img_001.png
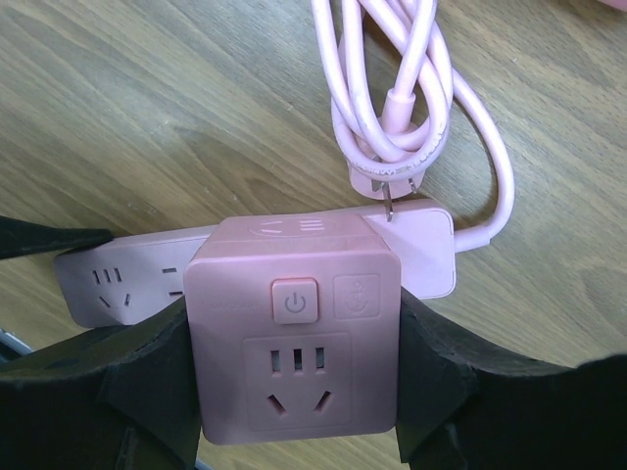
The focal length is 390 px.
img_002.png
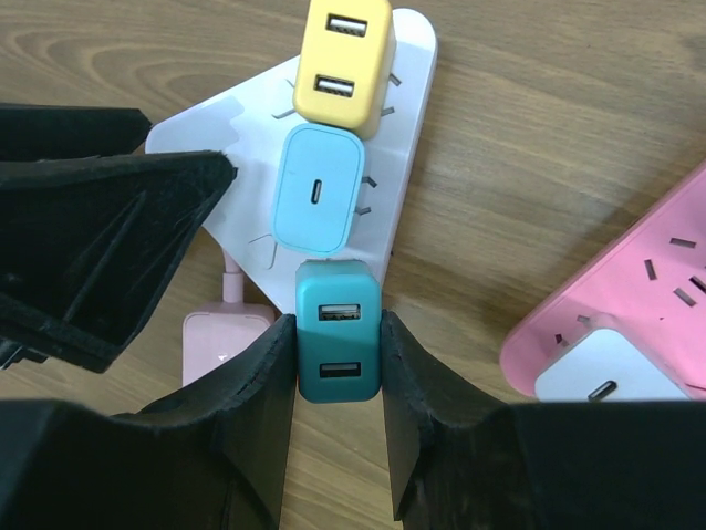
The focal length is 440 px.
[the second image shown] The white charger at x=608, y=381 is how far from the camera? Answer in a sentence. The depth at the white charger at x=608, y=381 is 114 mm.
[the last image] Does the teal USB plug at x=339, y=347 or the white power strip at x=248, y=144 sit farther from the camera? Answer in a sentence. As for the teal USB plug at x=339, y=347 and the white power strip at x=248, y=144, the farther away is the white power strip.
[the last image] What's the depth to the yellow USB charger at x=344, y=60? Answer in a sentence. From where the picture was taken, the yellow USB charger at x=344, y=60 is about 134 mm away.
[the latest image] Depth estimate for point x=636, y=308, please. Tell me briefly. The z-distance from the camera to point x=636, y=308 is 158 mm.
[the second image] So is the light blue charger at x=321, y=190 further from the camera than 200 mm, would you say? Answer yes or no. No
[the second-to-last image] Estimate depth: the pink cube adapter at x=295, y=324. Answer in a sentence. The camera is separated from the pink cube adapter at x=295, y=324 by 105 mm.
